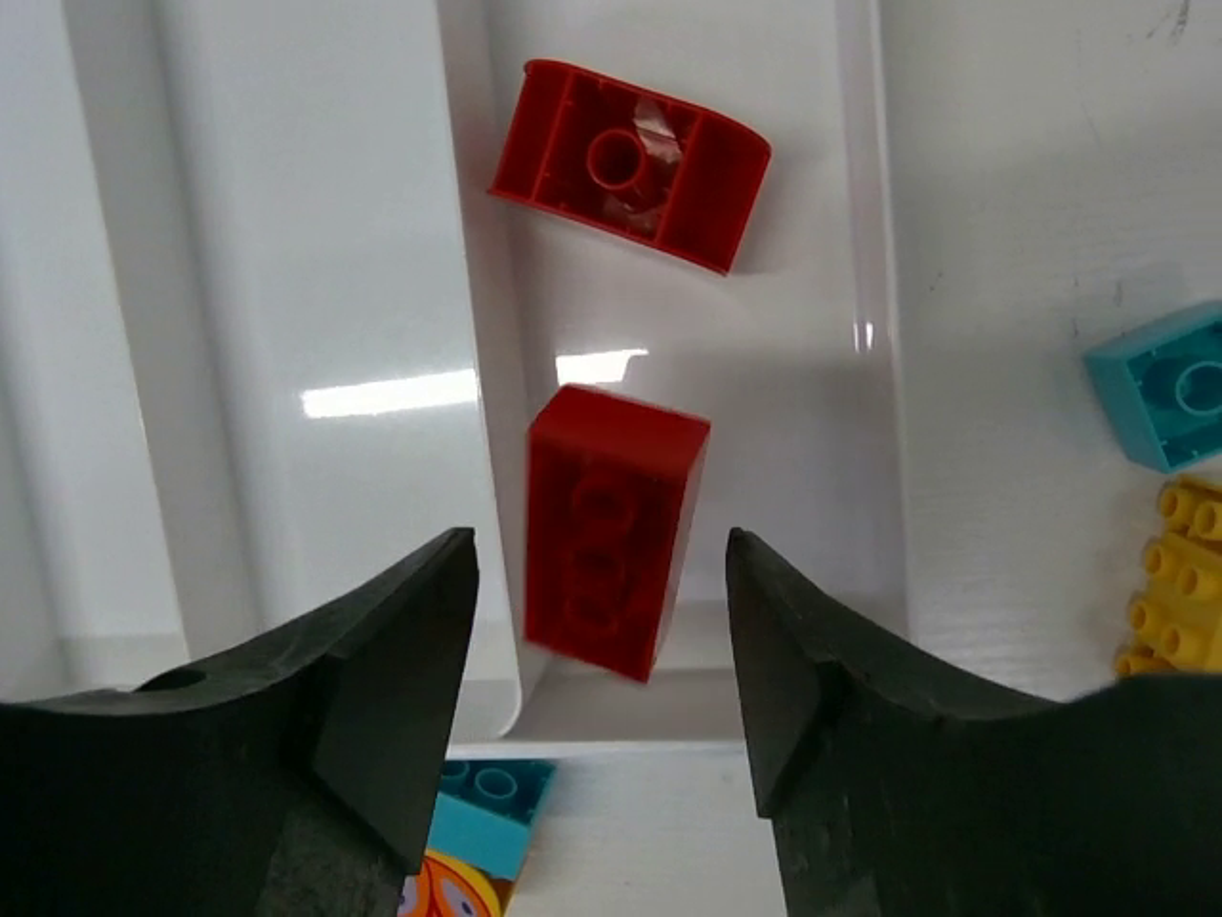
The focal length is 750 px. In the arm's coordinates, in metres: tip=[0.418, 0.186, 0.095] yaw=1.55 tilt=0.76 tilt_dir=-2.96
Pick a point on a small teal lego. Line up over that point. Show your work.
Small teal lego: pixel (1156, 377)
Spot straight below the gripper: (618, 527)
Error right in the picture ≈ 0.124 m
Error up in the picture ≈ 0.034 m
Picture right, in the arm's axes = (cos(yaw), sin(yaw)) = (cos(1.55), sin(1.55)) = (0.021, 1.000)
Picture up, in the arm's axes = (-sin(yaw), cos(yaw)) = (-1.000, 0.021)
Move = error right × picture right + error up × picture up = 0.124 × (0.021, 1.000) + 0.034 × (-1.000, 0.021) = (-0.031, 0.125) m
Target = tip + move = (0.418, 0.186) + (-0.031, 0.125) = (0.387, 0.311) m
Length of the move = √((-0.031)² + 0.125²) = 0.129 m
Lined up before moving (within 0.02 m)? 0.129 ≥ 0.02, so no
